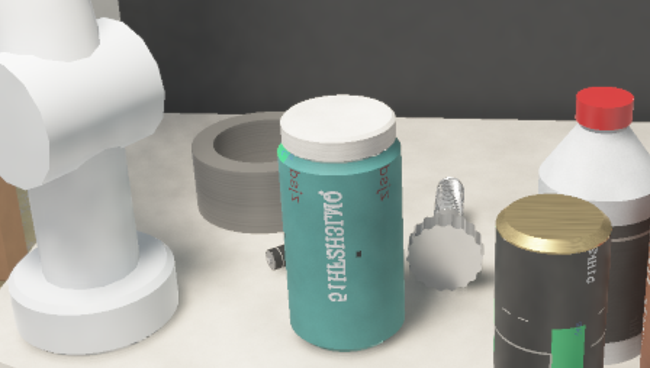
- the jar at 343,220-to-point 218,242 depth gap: 17 centimetres.
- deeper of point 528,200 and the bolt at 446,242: The bolt at 446,242.
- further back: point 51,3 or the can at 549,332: Point 51,3.
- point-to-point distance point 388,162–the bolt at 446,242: 11 centimetres.
